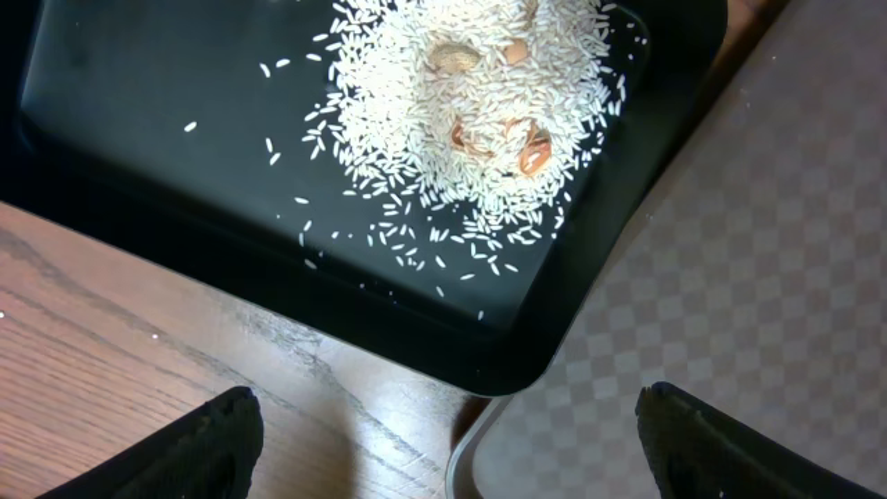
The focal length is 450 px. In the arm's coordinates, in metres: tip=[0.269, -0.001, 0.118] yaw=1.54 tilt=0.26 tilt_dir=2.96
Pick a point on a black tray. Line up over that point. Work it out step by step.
Black tray: at (168, 209)
Spot straight below the gripper: (434, 269)
Gap right in the image ≈ -0.125 m
Gap up in the image ≈ 0.028 m
Image right, in the arm's axes = (cos(yaw), sin(yaw)) = (cos(1.54), sin(1.54)) = (0.031, 1.000)
Image up, in the arm's axes = (-sin(yaw), cos(yaw)) = (-1.000, 0.031)
Move = gap right · image right + gap up · image up = -0.125 · (0.031, 1.000) + 0.028 · (-1.000, 0.031) = (-0.032, -0.124) m
New position = tip + move = (0.269, -0.001) + (-0.032, -0.124) = (0.237, -0.125) m
Distance to move = √((-0.032)² + (-0.124)²) = 0.128 m
Lined up before moving (within 0.02 m)? 0.128 ≥ 0.02, so no
